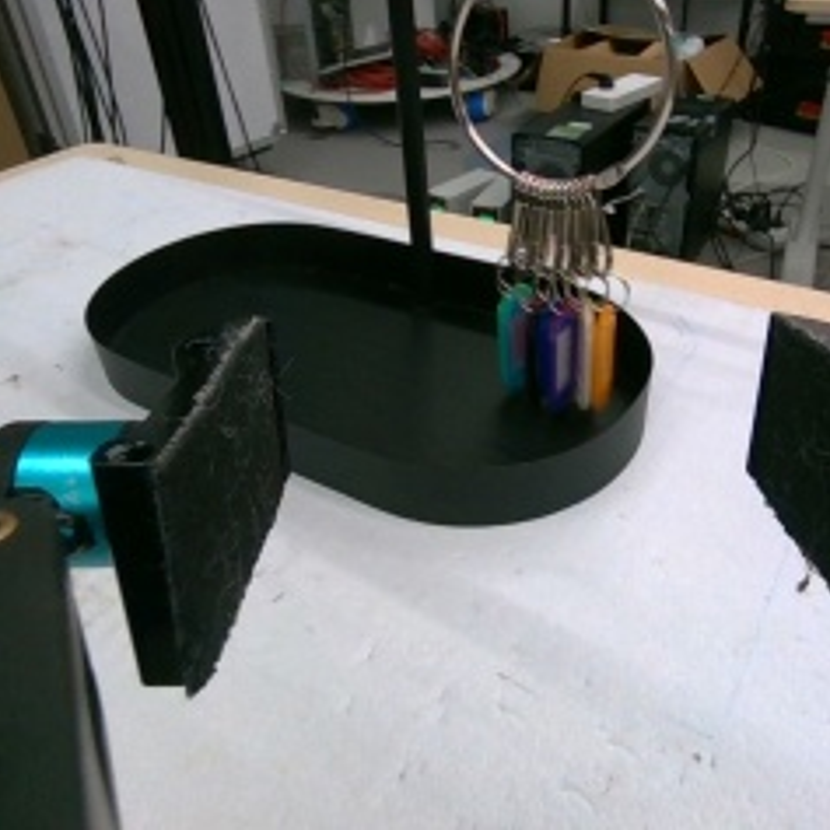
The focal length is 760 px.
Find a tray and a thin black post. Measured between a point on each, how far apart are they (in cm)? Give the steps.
Tray: at (415, 436), depth ≈ 33.5 cm
Thin black post: at (183, 68), depth ≈ 135.2 cm
Gap across the image ≈ 77.8 cm
Depth gap = 135.2 − 33.5 = 101.7 cm
Straight-line distance = √(gap across the image² + depth gap²) = √(77.8² + 101.7²) = 128.0 cm
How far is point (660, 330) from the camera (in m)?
0.40
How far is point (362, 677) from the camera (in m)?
0.24
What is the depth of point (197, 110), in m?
1.40
